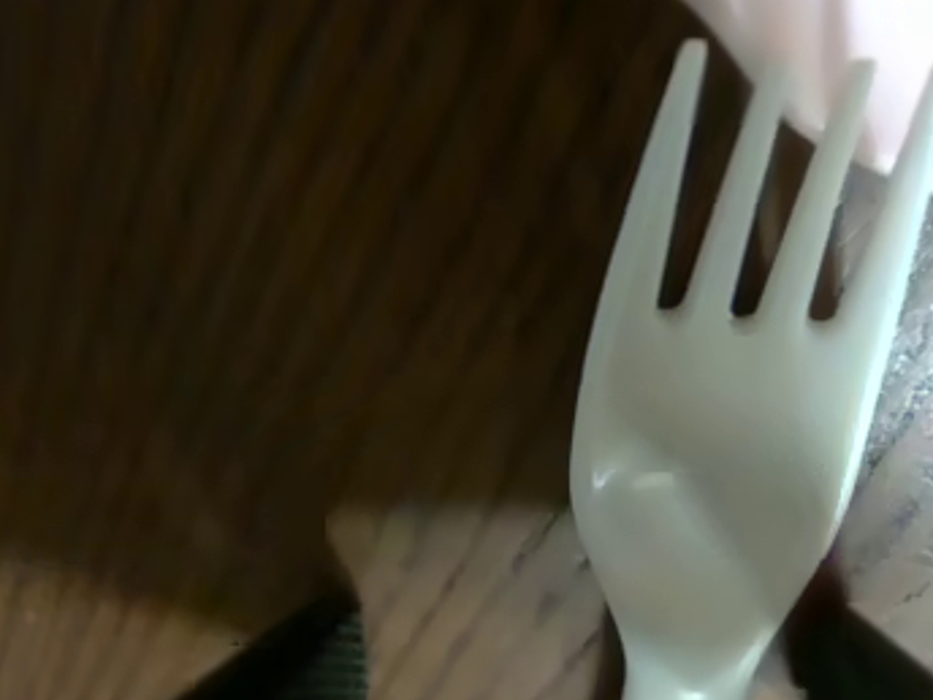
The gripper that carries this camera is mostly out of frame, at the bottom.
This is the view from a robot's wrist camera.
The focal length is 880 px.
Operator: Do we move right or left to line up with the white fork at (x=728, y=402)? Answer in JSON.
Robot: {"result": "right"}
